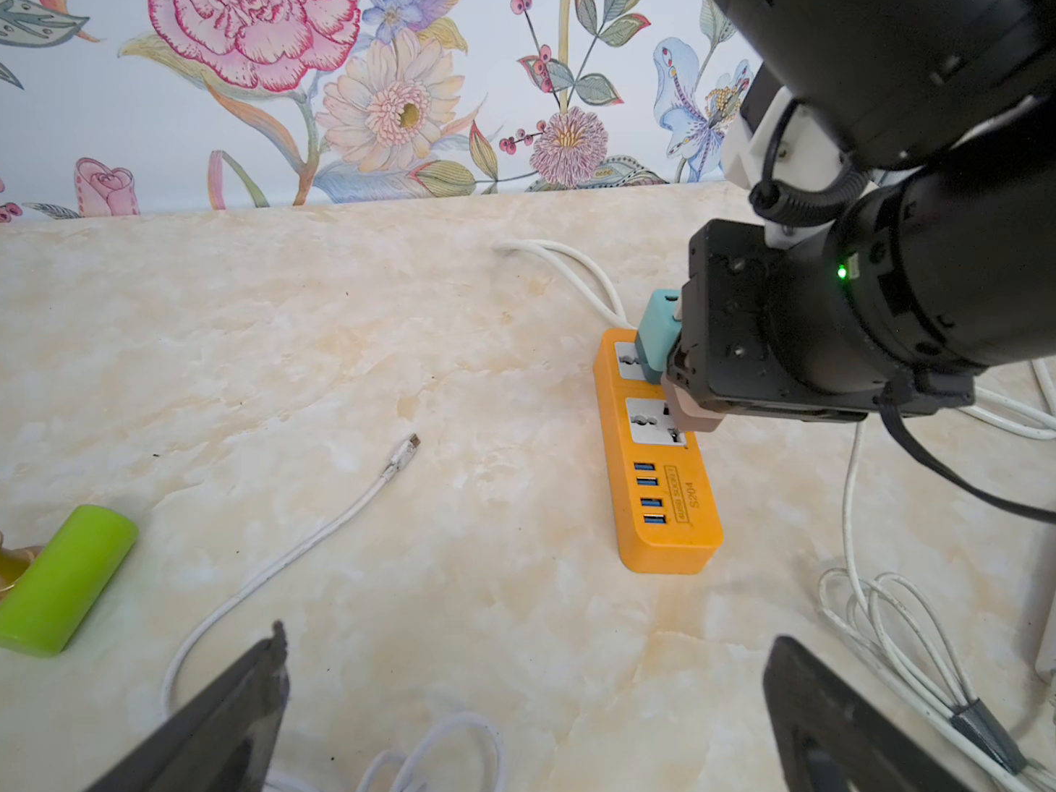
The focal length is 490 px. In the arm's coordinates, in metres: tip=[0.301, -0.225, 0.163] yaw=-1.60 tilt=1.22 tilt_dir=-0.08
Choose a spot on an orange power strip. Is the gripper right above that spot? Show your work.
Orange power strip: pixel (662, 497)
Where the gripper would land: (487, 780)
Error right in the picture ≈ 0.087 m
Error up in the picture ≈ 0.113 m
Picture right, in the arm's axes = (cos(yaw), sin(yaw)) = (cos(-1.60), sin(-1.60)) = (-0.029, -1.000)
Picture up, in the arm's axes = (-sin(yaw), cos(yaw)) = (1.000, -0.029)
Move = error right × picture right + error up × picture up = 0.087 × (-0.029, -1.000) + 0.113 × (1.000, -0.029) = (0.110, -0.090) m
Target = tip + move = (0.301, -0.225) + (0.110, -0.090) = (0.411, -0.315) m
Length of the move = √(0.110² + (-0.090)²) = 0.142 m
Lined up (within 0.02 m)? 0.142 ≥ 0.02, so no
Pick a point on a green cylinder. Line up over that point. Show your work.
Green cylinder: pixel (36, 620)
Where the gripper would land: (487, 780)
Error right in the picture ≈ -0.194 m
Error up in the picture ≈ 0.046 m
Picture right, in the arm's axes = (cos(yaw), sin(yaw)) = (cos(-1.60), sin(-1.60)) = (-0.029, -1.000)
Picture up, in the arm's axes = (-sin(yaw), cos(yaw)) = (1.000, -0.029)
Move = error right × picture right + error up × picture up = -0.194 × (-0.029, -1.000) + 0.046 × (1.000, -0.029) = (0.052, 0.193) m
Target = tip + move = (0.301, -0.225) + (0.052, 0.193) = (0.353, -0.032) m
Length of the move = √(0.052² + 0.193²) = 0.200 m
Lined up to begin with (within 0.02 m)? 0.200 ≥ 0.02, so no
